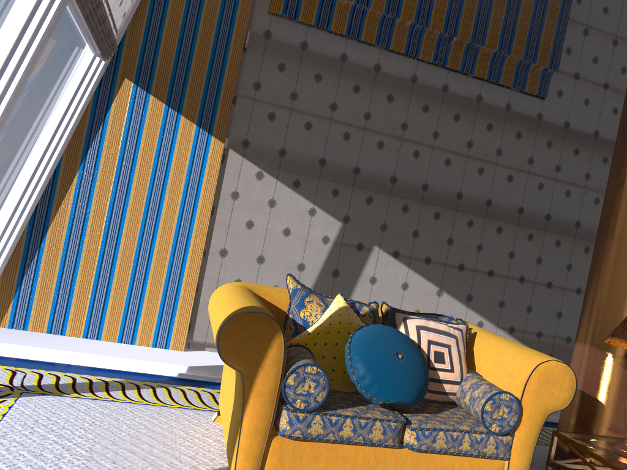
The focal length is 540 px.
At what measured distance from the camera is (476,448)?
8.65ft

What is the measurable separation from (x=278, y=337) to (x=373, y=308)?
882 mm

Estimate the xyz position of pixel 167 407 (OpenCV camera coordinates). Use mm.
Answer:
(-949, 1006, 3268)

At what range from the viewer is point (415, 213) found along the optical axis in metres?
4.83

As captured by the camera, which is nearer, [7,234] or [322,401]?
[322,401]

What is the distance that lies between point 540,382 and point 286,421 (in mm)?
1280

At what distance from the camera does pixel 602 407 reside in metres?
3.37

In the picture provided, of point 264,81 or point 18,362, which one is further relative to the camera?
point 264,81

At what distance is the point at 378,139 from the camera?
15.4 feet

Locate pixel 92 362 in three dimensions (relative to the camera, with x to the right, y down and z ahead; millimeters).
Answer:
(-1606, 840, 3744)

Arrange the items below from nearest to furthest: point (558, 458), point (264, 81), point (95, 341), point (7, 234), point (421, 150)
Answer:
1. point (558, 458)
2. point (7, 234)
3. point (95, 341)
4. point (264, 81)
5. point (421, 150)

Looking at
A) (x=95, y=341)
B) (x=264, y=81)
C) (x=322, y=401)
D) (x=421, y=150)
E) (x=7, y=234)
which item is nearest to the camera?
(x=322, y=401)

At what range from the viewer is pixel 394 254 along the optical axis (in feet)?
15.8

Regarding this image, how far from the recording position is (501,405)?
264cm

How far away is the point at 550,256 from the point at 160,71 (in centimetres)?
388

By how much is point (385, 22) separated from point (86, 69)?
7.87 ft

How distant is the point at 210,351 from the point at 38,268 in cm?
145

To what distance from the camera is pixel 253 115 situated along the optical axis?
4.40 metres

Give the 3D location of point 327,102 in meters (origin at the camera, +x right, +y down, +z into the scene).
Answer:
(0.02, -1.16, 4.56)

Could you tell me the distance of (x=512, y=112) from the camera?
5.04m

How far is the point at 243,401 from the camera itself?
236 centimetres

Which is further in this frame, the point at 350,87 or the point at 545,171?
the point at 545,171

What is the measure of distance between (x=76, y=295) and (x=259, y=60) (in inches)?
91.3
